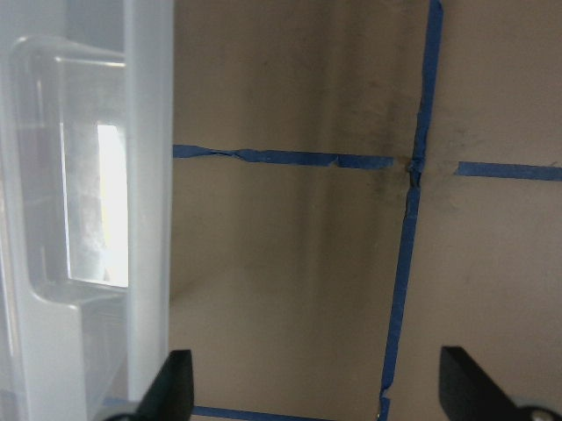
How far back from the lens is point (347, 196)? ~0.310 m
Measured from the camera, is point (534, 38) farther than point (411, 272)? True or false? false
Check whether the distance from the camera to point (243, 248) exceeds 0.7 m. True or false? false
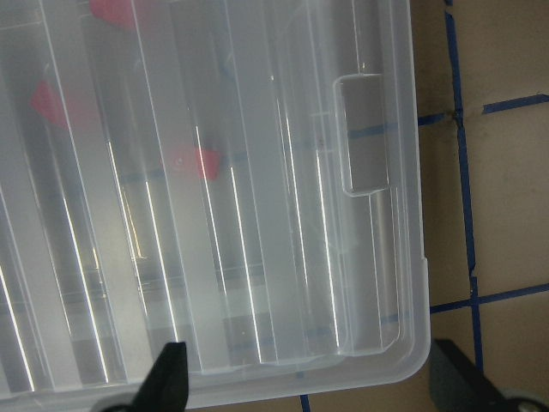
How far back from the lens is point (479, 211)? ~0.487 m
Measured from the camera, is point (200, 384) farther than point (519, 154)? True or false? false
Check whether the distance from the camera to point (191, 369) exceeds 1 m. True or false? false
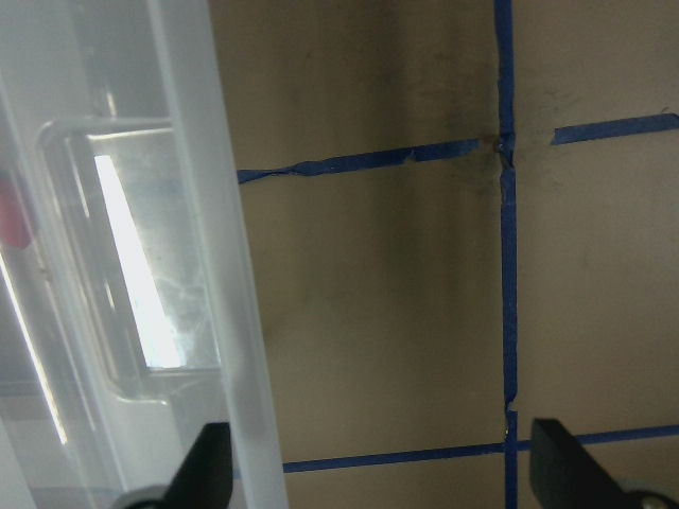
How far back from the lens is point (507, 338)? ~0.355 m
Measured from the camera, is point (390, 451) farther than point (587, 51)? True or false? true
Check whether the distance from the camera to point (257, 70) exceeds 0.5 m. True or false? false
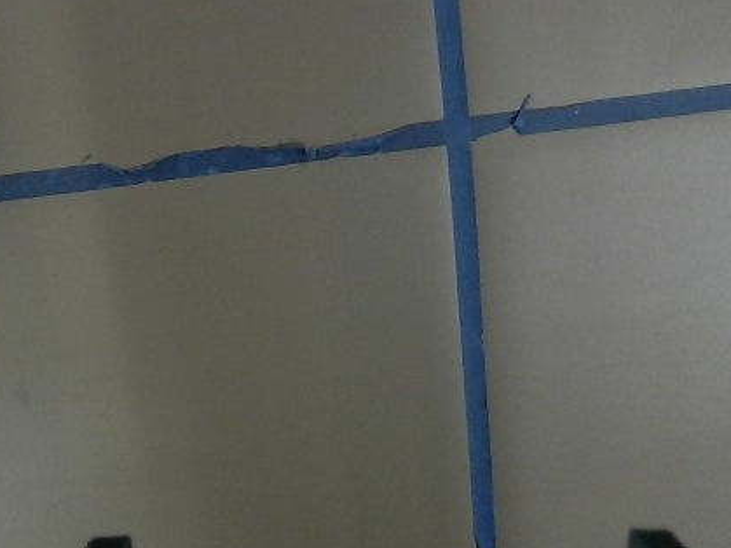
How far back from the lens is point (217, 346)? ~0.334 m
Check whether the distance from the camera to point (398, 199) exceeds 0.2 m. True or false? true
